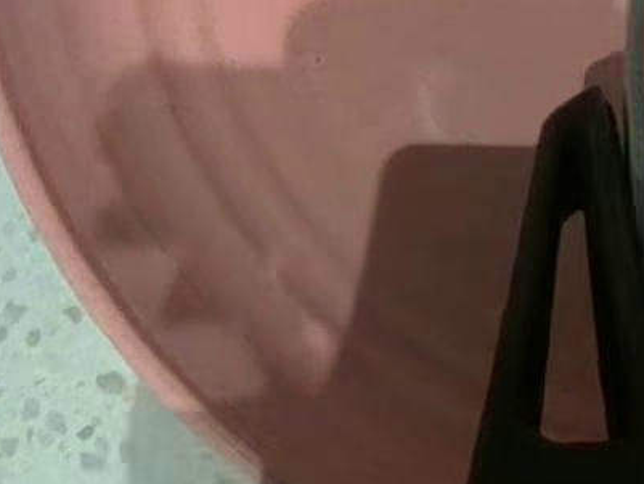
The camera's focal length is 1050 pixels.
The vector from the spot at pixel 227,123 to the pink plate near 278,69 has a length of 10 millimeters.
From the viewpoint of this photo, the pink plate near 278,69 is 141 millimeters away.
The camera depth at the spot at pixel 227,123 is 141 millimeters.
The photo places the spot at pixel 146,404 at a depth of 156 millimeters.
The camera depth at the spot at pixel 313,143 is 140 millimeters.
